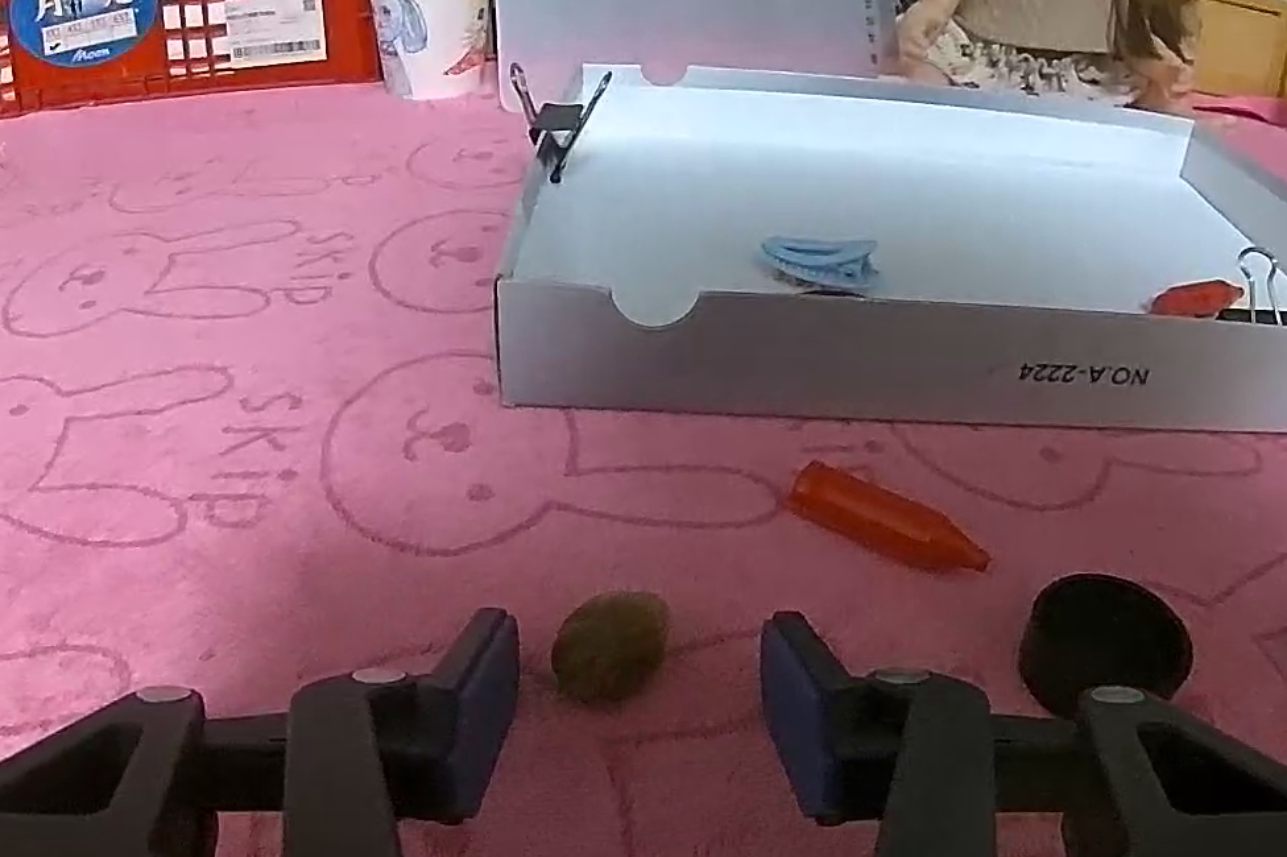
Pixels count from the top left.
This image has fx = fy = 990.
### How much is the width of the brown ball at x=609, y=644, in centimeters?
Probably around 2.0 cm.

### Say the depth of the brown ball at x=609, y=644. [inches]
The camera is 6.5 in from the brown ball at x=609, y=644.

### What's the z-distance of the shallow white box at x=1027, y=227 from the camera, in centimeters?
The camera is 35.8 cm from the shallow white box at x=1027, y=227.

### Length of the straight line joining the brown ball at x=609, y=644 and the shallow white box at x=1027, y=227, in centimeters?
Approximately 26.8 cm.

